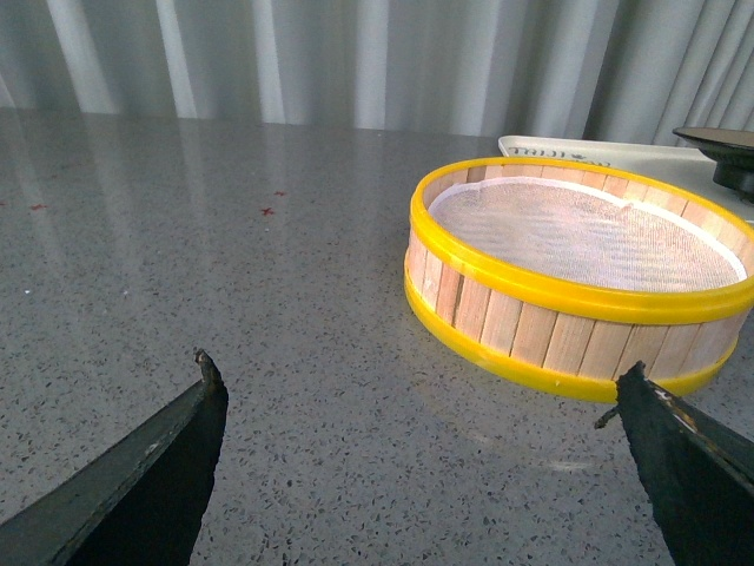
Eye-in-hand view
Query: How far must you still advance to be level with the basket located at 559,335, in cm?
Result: 11.3 cm
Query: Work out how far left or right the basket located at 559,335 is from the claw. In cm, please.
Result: right by 8.2 cm
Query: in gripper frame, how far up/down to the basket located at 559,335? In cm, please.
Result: down by 6.6 cm
